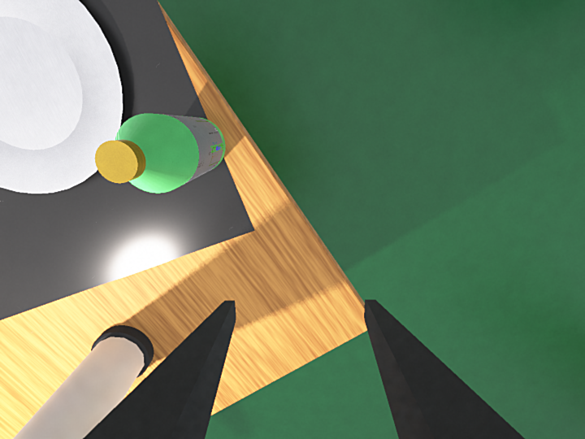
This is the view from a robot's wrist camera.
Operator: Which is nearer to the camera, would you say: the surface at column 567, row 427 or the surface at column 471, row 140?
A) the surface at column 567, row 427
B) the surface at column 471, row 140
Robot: B
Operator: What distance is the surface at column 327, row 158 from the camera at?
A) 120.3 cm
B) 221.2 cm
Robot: A
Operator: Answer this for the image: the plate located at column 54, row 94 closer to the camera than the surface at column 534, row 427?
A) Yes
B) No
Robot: A
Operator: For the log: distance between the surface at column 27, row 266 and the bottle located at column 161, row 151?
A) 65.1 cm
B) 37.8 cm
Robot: B
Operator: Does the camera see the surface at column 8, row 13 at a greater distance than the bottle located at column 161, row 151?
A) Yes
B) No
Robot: A
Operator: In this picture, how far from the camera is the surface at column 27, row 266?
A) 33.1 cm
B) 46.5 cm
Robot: B
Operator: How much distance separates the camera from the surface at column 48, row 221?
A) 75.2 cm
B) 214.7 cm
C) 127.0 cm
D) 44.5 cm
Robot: D
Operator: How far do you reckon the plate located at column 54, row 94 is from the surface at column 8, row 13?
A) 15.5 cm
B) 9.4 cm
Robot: B
